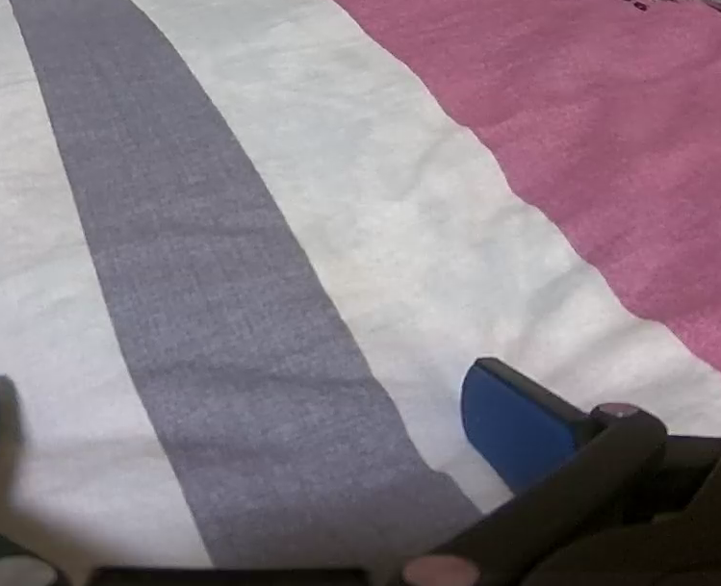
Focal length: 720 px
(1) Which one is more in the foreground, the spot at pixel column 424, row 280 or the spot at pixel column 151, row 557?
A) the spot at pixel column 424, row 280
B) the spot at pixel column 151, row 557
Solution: B
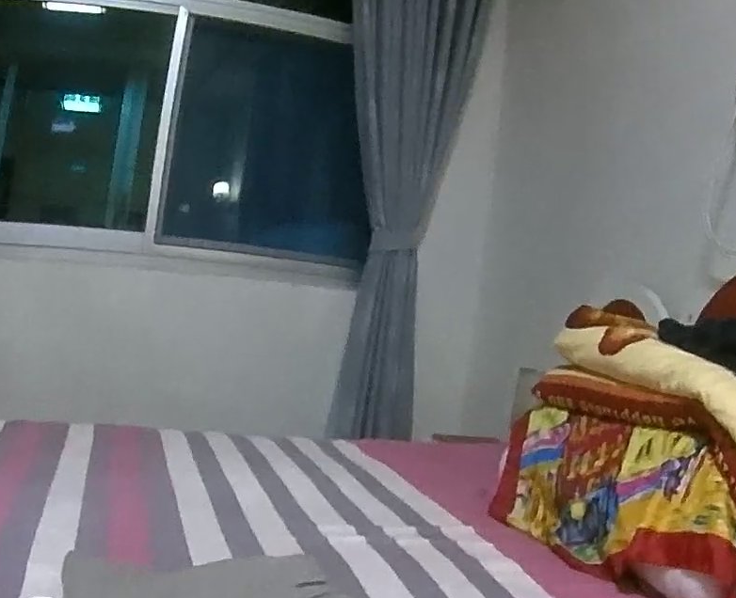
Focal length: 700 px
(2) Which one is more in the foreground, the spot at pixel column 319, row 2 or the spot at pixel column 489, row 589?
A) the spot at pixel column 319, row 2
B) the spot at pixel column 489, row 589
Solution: B
